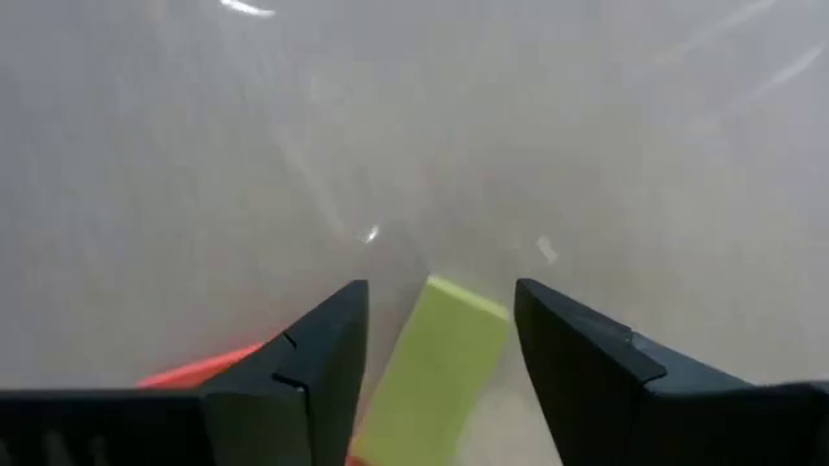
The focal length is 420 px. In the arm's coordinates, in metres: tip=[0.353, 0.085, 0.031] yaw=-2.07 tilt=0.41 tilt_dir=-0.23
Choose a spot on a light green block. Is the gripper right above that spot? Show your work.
Light green block: pixel (439, 369)
Spot straight below the gripper: (454, 289)
Error right in the picture ~ -0.004 m
Error up in the picture ~ -0.026 m
Picture right, in the arm's axes = (cos(yaw), sin(yaw)) = (cos(-2.07), sin(-2.07)) = (-0.479, -0.878)
Picture up, in the arm's axes = (-sin(yaw), cos(yaw)) = (0.878, -0.479)
Move = error right * picture right + error up * picture up = -0.004 * (-0.479, -0.878) + (-0.026) * (0.878, -0.479) = (-0.021, 0.016) m
Target = tip + move = (0.353, 0.085) + (-0.021, 0.016) = (0.332, 0.101) m
Length of the move = sqrt((-0.021)**2 + 0.016**2) = 0.026 m
Lined up (within 0.02 m)? 0.026 >= 0.02, so no
